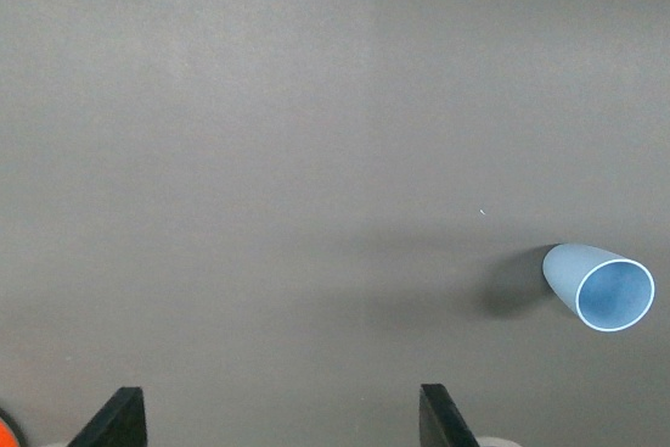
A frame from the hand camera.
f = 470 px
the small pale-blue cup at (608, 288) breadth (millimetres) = 79
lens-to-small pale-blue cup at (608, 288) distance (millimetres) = 531
